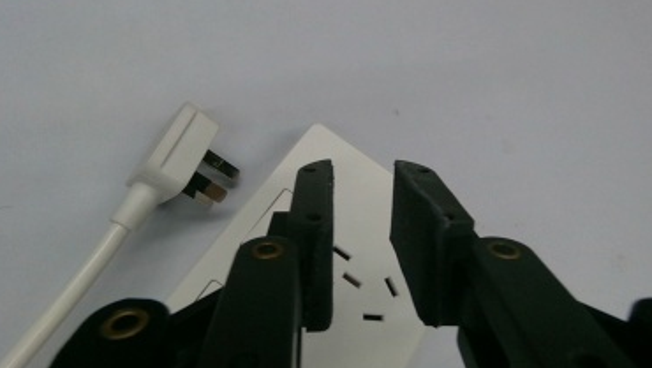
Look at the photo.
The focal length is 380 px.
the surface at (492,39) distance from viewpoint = 236 millimeters.
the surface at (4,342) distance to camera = 144 millimeters.
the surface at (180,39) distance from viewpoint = 200 millimeters.
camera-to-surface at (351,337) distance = 139 millimeters.
